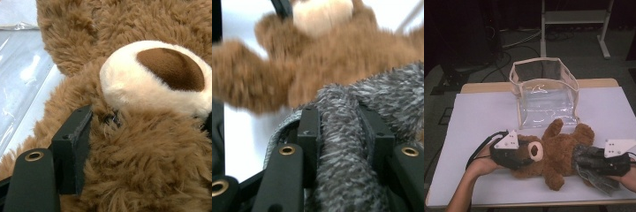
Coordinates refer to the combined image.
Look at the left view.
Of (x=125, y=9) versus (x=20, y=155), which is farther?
(x=125, y=9)

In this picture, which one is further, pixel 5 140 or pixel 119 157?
pixel 5 140

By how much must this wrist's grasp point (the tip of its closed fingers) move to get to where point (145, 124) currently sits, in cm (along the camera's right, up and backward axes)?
(-0.8, -0.1, 2.7)

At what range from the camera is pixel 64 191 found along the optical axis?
7.4 centimetres

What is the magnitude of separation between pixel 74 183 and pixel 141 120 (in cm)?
3.7

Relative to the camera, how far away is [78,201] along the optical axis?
8.0 centimetres

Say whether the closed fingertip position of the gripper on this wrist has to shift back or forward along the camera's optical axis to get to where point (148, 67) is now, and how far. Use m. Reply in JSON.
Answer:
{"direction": "back", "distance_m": 0.023}

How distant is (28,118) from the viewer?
0.23 meters

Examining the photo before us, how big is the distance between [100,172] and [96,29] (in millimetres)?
126

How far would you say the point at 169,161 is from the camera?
0.247ft

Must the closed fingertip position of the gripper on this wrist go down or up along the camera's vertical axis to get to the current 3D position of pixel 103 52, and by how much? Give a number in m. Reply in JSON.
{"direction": "up", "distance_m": 0.052}

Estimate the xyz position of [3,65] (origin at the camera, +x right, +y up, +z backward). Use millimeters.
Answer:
(-147, 58, -299)

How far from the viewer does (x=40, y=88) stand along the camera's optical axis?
25.7 cm

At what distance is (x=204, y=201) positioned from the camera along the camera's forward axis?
0.07 m

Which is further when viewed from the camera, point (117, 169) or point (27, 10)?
point (27, 10)

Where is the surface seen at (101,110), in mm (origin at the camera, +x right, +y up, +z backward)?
(-2, -2, -95)

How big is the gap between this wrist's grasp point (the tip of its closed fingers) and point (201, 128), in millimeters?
32

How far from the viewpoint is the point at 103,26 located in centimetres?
16.4

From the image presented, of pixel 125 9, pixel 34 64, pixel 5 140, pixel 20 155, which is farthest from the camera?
pixel 34 64

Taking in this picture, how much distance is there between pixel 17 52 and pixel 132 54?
0.27 metres

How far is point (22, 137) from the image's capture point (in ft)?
0.72

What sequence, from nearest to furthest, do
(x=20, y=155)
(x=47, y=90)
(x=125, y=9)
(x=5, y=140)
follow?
1. (x=20, y=155)
2. (x=125, y=9)
3. (x=5, y=140)
4. (x=47, y=90)

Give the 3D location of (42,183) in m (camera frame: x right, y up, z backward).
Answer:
(-0.018, -0.022, -0.057)

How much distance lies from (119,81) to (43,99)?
17.5 cm

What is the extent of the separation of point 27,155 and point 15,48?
11.60 inches

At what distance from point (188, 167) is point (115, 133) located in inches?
1.36

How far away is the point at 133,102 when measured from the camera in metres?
0.09
